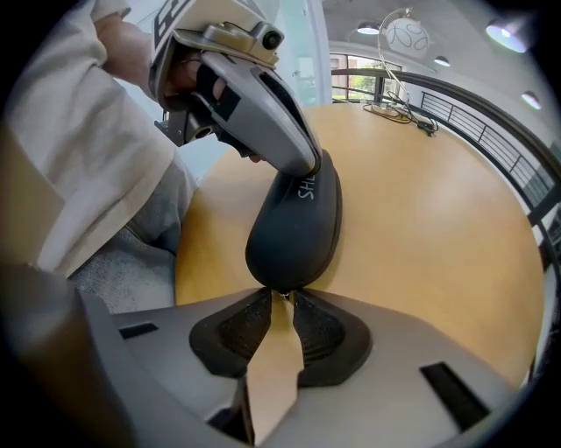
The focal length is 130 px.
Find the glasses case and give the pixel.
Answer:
(296, 223)

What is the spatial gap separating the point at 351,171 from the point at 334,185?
9.0cm

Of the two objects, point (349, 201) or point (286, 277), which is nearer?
point (286, 277)

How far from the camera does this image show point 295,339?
0.088 metres

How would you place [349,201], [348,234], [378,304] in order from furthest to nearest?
[349,201], [348,234], [378,304]

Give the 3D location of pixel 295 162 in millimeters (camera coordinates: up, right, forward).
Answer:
(38, 9, 77)

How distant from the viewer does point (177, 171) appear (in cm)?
17.6

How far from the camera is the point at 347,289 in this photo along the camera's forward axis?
0.101 meters

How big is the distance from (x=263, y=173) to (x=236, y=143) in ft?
0.380

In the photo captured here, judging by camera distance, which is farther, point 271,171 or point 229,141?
point 271,171

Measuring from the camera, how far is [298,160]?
0.249 feet

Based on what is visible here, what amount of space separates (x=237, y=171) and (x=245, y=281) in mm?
207

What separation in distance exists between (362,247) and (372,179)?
108 millimetres

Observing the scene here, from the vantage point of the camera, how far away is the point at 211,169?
0.916 ft

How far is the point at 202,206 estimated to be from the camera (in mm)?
208

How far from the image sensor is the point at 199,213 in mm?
199

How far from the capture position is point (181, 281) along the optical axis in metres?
0.141

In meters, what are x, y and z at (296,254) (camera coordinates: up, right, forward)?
(-0.023, 0.011, 0.099)
